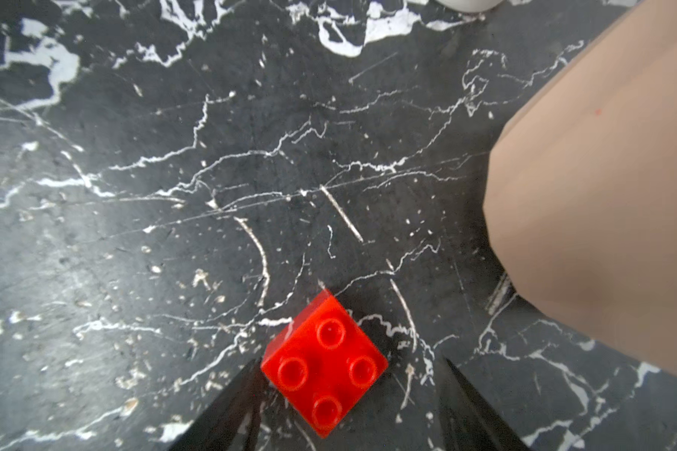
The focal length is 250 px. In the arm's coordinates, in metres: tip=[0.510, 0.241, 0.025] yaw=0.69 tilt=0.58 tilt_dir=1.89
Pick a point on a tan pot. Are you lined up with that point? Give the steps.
Tan pot: pixel (606, 195)
Where the gripper would land: (352, 373)
Error right in the image ≈ 0.054 m
Error up in the image ≈ 0.056 m
Image right, in the arm's axes = (cos(yaw), sin(yaw)) = (cos(0.69), sin(0.69)) = (0.771, 0.637)
Image up, in the arm's axes = (-sin(yaw), cos(yaw)) = (-0.637, 0.771)
Move = error right × image right + error up × image up = 0.054 × (0.771, 0.637) + 0.056 × (-0.637, 0.771) = (0.006, 0.078) m
Goal = tip + move = (0.510, 0.241) + (0.006, 0.078) = (0.516, 0.319) m
Distance to move = √(0.006² + 0.078²) = 0.078 m
Lined up (within 0.02 m)? 0.078 ≥ 0.02, so no
